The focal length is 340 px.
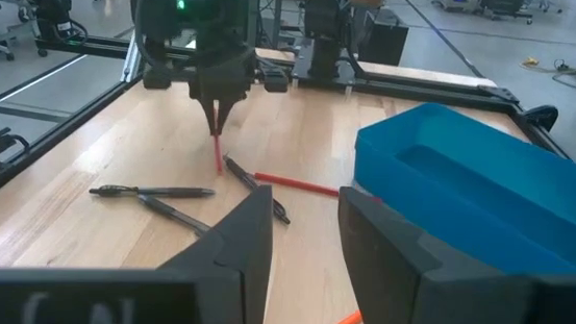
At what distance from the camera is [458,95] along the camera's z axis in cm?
68.4

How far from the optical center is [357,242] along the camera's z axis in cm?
8.9

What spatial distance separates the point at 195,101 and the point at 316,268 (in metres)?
0.39

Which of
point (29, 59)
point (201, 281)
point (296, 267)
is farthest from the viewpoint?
point (29, 59)

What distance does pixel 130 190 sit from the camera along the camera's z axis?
0.38m

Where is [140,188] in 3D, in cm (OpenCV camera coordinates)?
(-17.3, 3.0, 38.7)

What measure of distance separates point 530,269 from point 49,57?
353.4cm

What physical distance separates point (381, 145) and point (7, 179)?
475 mm

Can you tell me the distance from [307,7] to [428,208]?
0.42 meters

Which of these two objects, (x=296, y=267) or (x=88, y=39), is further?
(x=88, y=39)

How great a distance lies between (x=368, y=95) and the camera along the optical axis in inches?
27.02

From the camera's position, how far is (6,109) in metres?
2.01

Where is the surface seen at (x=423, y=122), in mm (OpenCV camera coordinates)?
(204, -60, 519)

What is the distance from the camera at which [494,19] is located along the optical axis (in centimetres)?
512.6

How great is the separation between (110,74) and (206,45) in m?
2.70

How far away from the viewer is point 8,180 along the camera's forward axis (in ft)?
1.27

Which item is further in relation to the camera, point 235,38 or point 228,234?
point 235,38

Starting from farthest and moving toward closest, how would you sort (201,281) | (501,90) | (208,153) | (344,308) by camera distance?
(501,90), (208,153), (344,308), (201,281)

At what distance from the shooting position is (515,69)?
3.48 m

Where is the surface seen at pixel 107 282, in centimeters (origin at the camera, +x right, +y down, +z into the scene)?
(-1.9, 1.2, 3.4)

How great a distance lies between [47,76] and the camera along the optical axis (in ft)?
8.19

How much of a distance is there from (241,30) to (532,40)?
525.3cm

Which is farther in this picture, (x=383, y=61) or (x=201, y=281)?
(x=383, y=61)
